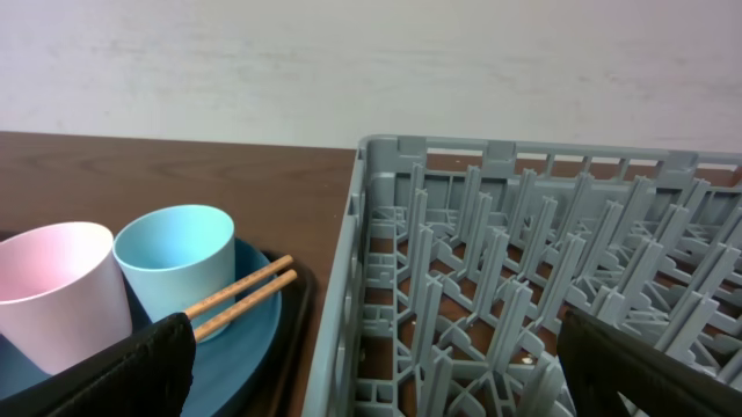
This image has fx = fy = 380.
<question>Does a rightward nudge carry the blue plate located at <230, 355> away from the centre or toward the centre of the image?</question>
<answer>toward the centre</answer>
<question>Which sideways direction, right or left, would bring the gripper nearer to the pink cup located at <65, 319> as the camera sees it?</question>
<answer>left</answer>
<question>Pulling the blue plate located at <230, 355> to centre it in the picture: is the leading edge its right or left side?</question>
<answer>right</answer>
